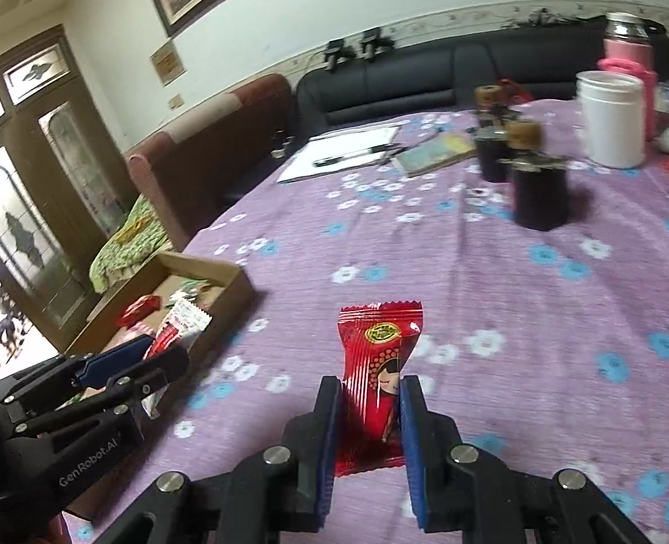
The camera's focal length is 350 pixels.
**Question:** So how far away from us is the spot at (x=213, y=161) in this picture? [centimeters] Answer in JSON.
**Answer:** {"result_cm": 145.2}

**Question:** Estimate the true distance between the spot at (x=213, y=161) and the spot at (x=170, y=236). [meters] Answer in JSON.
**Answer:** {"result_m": 0.382}

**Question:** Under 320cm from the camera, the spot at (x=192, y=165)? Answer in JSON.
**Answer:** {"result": true}

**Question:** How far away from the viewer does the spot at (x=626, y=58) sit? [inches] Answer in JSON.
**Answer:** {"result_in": 10.7}

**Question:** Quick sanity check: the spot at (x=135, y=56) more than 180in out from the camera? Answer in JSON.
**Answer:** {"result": false}

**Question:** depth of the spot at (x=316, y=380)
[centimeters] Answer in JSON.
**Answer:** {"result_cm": 24.8}

